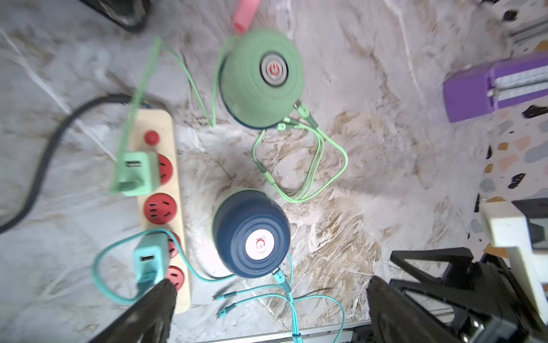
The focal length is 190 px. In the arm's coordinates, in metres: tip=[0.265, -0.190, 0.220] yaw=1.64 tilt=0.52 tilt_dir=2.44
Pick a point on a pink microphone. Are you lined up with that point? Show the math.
Pink microphone: at (244, 13)
Spot straight below the gripper: (232, 222)
Gap right in the image ≈ 0.037 m
Gap up in the image ≈ 0.236 m
Image right, in the arm's axes = (cos(yaw), sin(yaw)) = (cos(1.64), sin(1.64)) = (-0.069, 0.998)
Image up, in the arm's axes = (-sin(yaw), cos(yaw)) = (-0.998, -0.069)
Move = gap right × image right + gap up × image up = 0.037 × (-0.069, 0.998) + 0.236 × (-0.998, -0.069) = (-0.238, 0.021) m
Goal = tip + move = (0.265, -0.190) + (-0.238, 0.021) = (0.027, -0.169) m
Length of the move = √((-0.238)² + 0.021²) = 0.239 m
Lined up (within 0.02 m)? 0.239 ≥ 0.02, so no
